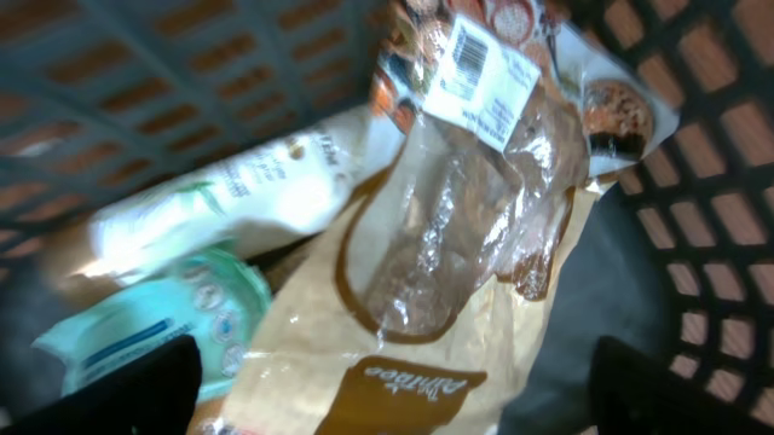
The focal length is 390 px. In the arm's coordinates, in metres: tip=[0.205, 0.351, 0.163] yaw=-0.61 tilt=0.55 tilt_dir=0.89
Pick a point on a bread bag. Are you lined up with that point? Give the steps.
Bread bag: at (460, 206)
Going straight down, the gripper lands at: (377, 311)
Error right in the picture ≈ 0.037 m
Error up in the picture ≈ 0.047 m
Picture right, in the arm's axes = (cos(yaw), sin(yaw)) = (cos(-0.61), sin(-0.61)) = (0.820, -0.573)
Picture up, in the arm's axes = (-sin(yaw), cos(yaw)) = (0.573, 0.820)
Move = error right × picture right + error up × picture up = 0.037 × (0.820, -0.573) + 0.047 × (0.573, 0.820) = (0.057, 0.017) m
New position = tip + move = (0.205, 0.351) + (0.057, 0.017) = (0.262, 0.368) m
Distance to move = √(0.057² + 0.017²) = 0.059 m
Lined up (within 0.02 m)? 0.059 ≥ 0.02, so no
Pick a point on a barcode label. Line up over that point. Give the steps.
Barcode label: at (483, 73)
Going straight down, the gripper lands at: (377, 311)
Error right in the picture ≈ 0.041 m
Error up in the picture ≈ 0.098 m
Picture right, in the arm's axes = (cos(yaw), sin(yaw)) = (cos(-0.61), sin(-0.61)) = (0.820, -0.573)
Picture up, in the arm's axes = (-sin(yaw), cos(yaw)) = (0.573, 0.820)
Move = error right × picture right + error up × picture up = 0.041 × (0.820, -0.573) + 0.098 × (0.573, 0.820) = (0.090, 0.057) m
New position = tip + move = (0.205, 0.351) + (0.090, 0.057) = (0.295, 0.408) m
Distance to move = √(0.090² + 0.057²) = 0.107 m
Lined up before moving (within 0.02 m)? 0.107 ≥ 0.02, so no
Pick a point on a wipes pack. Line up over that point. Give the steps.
Wipes pack: at (171, 319)
Going straight down, the gripper lands at: (377, 311)
Error right in the picture ≈ -0.097 m
Error up in the picture ≈ -0.008 m
Picture right, in the arm's axes = (cos(yaw), sin(yaw)) = (cos(-0.61), sin(-0.61)) = (0.820, -0.573)
Picture up, in the arm's axes = (-sin(yaw), cos(yaw)) = (0.573, 0.820)
Move = error right × picture right + error up × picture up = -0.097 × (0.820, -0.573) + (-0.008) × (0.573, 0.820) = (-0.084, 0.049) m
New position = tip + move = (0.205, 0.351) + (-0.084, 0.049) = (0.121, 0.400) m
Distance to move = √((-0.084)² + 0.049²) = 0.097 m
Lined up before moving (within 0.02 m)? 0.097 ≥ 0.02, so no
